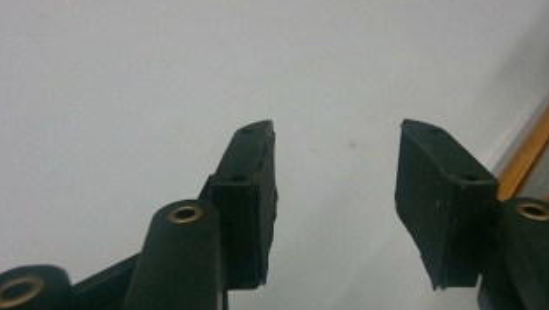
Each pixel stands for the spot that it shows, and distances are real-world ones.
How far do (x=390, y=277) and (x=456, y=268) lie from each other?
2.94 inches

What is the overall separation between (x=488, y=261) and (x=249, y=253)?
0.165ft

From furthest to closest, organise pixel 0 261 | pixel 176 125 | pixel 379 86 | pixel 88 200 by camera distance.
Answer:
pixel 379 86
pixel 176 125
pixel 88 200
pixel 0 261

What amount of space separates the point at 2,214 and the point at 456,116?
9.29 inches

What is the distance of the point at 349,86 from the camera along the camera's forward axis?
0.240 m

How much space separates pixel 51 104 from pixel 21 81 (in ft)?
0.102

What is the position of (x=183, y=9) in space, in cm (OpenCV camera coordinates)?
(-6.9, -11.2, 30.6)

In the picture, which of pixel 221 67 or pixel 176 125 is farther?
pixel 221 67

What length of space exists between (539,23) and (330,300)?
31.2 cm

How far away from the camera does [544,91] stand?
0.792 feet

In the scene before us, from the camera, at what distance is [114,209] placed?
0.174 metres

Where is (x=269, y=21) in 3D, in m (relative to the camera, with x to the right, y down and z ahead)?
(-0.003, -0.101, 0.295)

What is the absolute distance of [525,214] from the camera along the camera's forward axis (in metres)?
0.069

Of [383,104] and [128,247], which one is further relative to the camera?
[383,104]

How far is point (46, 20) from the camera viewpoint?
0.952ft

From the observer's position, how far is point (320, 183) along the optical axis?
0.185 m

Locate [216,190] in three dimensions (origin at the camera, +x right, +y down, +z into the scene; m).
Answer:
(-0.012, 0.007, 0.080)

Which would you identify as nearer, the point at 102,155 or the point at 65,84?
the point at 102,155

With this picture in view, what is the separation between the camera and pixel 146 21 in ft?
0.956

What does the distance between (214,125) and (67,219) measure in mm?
83

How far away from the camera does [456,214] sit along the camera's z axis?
0.249 feet

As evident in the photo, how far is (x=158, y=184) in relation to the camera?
18.4 cm

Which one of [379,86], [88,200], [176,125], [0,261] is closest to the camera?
[0,261]
